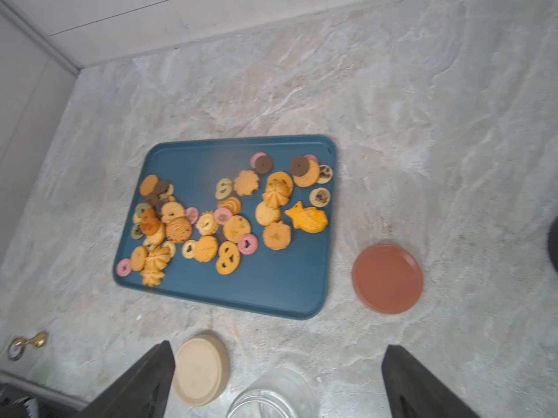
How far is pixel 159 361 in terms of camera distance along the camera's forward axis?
8.0 cm

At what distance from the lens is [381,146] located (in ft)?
1.225

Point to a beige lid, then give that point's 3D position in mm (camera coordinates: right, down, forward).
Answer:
(201, 370), at (-113, 219, 328)

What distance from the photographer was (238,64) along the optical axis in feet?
1.698

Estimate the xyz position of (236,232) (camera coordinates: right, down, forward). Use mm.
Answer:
(-68, 37, 374)

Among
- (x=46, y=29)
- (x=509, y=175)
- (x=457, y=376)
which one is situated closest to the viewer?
(x=457, y=376)

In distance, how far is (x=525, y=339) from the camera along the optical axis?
25.6 cm

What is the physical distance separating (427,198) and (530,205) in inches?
4.41

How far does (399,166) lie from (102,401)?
38.8 centimetres

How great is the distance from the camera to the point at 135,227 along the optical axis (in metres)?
0.443

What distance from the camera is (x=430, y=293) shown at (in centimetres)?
29.4

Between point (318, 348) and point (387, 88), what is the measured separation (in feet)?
1.293

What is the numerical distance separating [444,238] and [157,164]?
51.7 cm

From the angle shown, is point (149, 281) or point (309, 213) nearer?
point (309, 213)

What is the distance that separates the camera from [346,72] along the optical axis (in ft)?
1.430

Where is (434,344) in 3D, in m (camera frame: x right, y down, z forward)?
(0.186, 0.152, 0.275)

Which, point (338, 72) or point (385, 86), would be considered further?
point (338, 72)

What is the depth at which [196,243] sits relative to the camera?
384 mm
